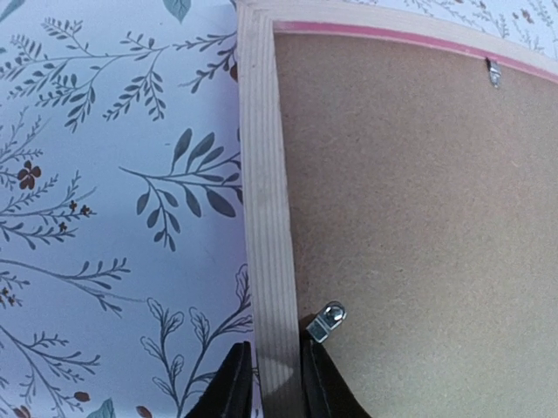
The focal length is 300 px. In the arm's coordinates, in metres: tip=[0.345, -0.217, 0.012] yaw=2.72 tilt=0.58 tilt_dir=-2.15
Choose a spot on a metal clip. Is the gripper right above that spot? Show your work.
Metal clip: pixel (326, 320)
Spot straight below the gripper: (276, 351)
Gap right in the picture ~ 0.020 m
Gap up in the picture ~ 0.010 m
Picture right, in the arm's axes = (cos(yaw), sin(yaw)) = (cos(2.72), sin(2.72)) = (-0.912, 0.409)
Picture up, in the arm's axes = (-sin(yaw), cos(yaw)) = (-0.409, -0.912)
Move = gap right * picture right + gap up * picture up = 0.020 * (-0.912, 0.409) + 0.010 * (-0.409, -0.912) = (-0.022, -0.001) m
Goal = tip + move = (0.345, -0.217) + (-0.022, -0.001) = (0.323, -0.218) m
Length of the move = sqrt((-0.022)**2 + (-0.001)**2) = 0.022 m
Lined up (within 0.02 m)? 0.022 >= 0.02, so no
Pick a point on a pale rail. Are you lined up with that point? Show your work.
Pale rail: pixel (261, 200)
Spot straight below the gripper: (276, 351)
Gap right in the picture ~ -0.004 m
Gap up in the picture ~ 0.054 m
Picture right, in the arm's axes = (cos(yaw), sin(yaw)) = (cos(2.72), sin(2.72)) = (-0.912, 0.409)
Picture up, in the arm's axes = (-sin(yaw), cos(yaw)) = (-0.409, -0.912)
Move = gap right * picture right + gap up * picture up = -0.004 * (-0.912, 0.409) + 0.054 * (-0.409, -0.912) = (-0.018, -0.051) m
Goal = tip + move = (0.345, -0.217) + (-0.018, -0.051) = (0.327, -0.268) m
Length of the move = sqrt((-0.018)**2 + (-0.051)**2) = 0.054 m
Lined up (within 0.02 m)? 0.054 >= 0.02, so no
